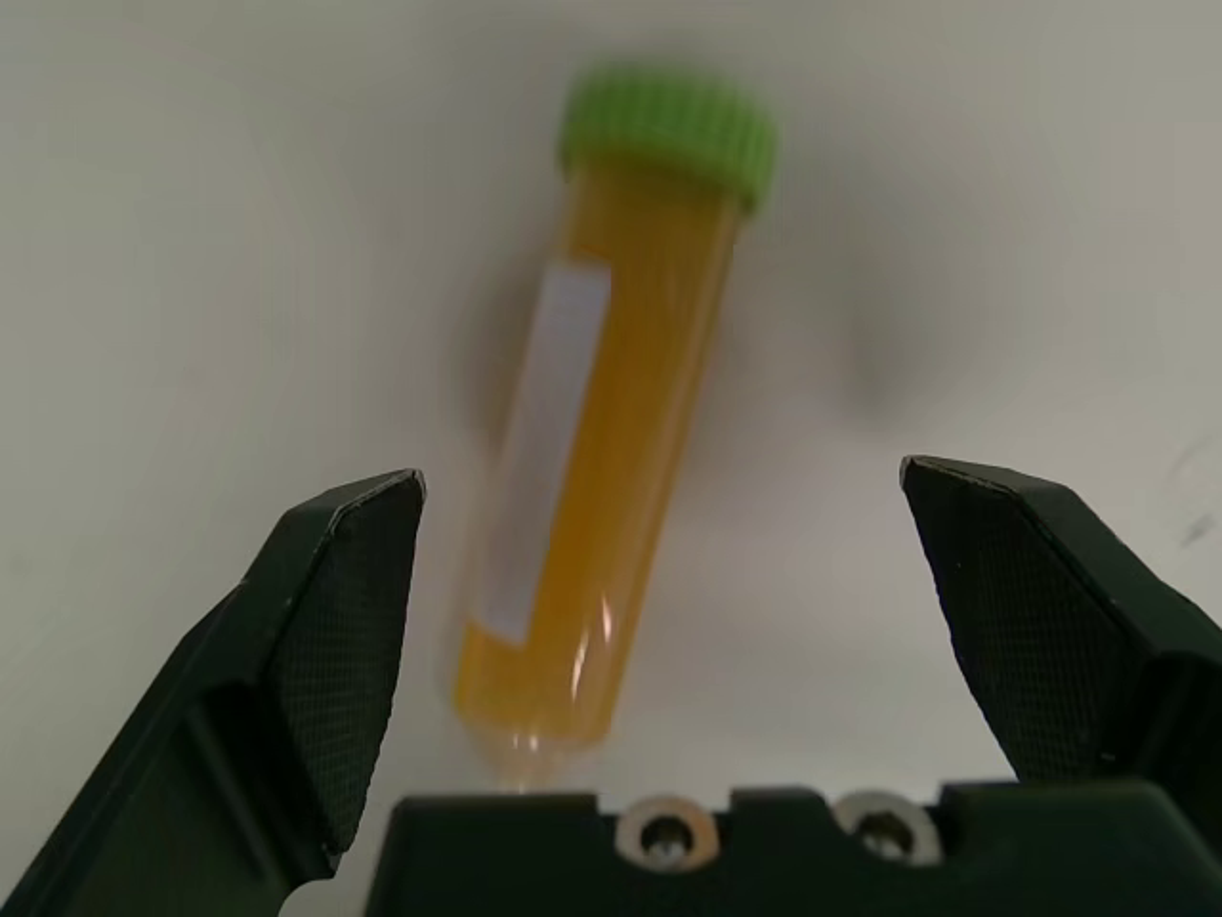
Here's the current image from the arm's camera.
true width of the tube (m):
0.027
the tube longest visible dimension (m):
0.109
